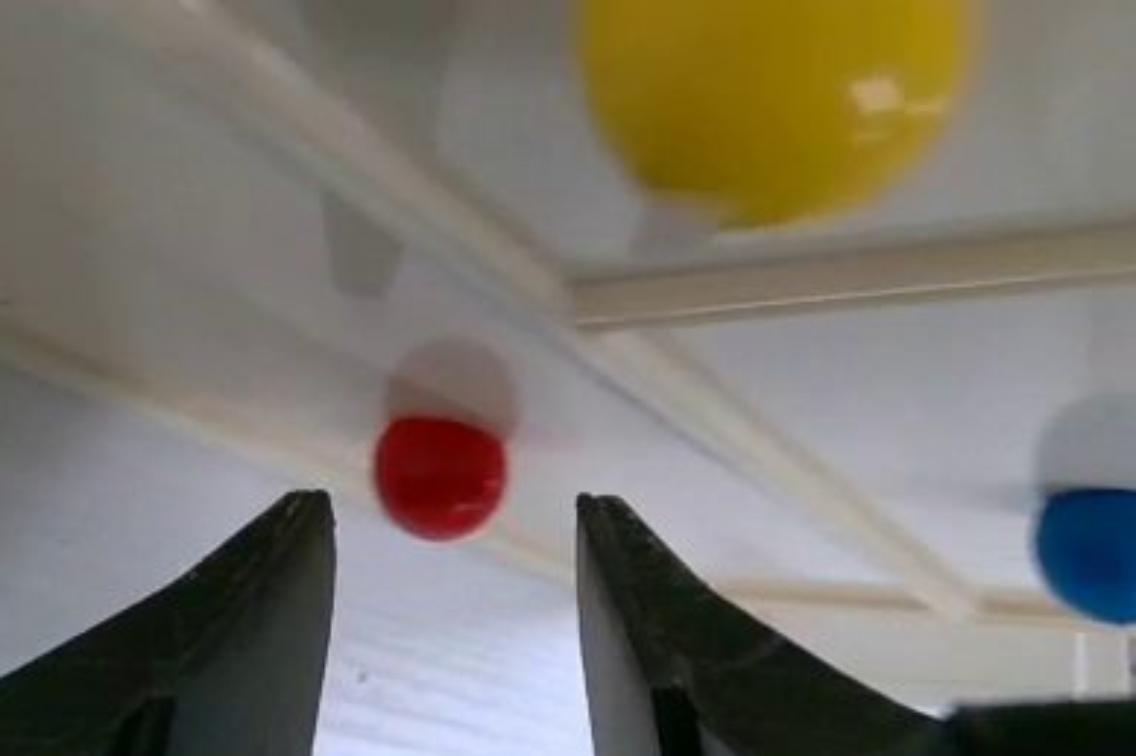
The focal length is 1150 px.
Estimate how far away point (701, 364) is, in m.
0.11
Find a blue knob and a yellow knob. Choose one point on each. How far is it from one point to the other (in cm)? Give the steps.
Blue knob: pixel (1116, 552), depth ≈ 13.6 cm
Yellow knob: pixel (777, 24), depth ≈ 5.1 cm
Gap in the image plane ≈ 7.1 cm
Depth gap = 13.6 − 5.1 = 8.5 cm
Distance = √(gap in the image plane² + depth gap²) = √(7.1² + 8.5²) = 11.1 cm
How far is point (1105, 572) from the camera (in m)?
0.14
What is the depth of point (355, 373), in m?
0.13
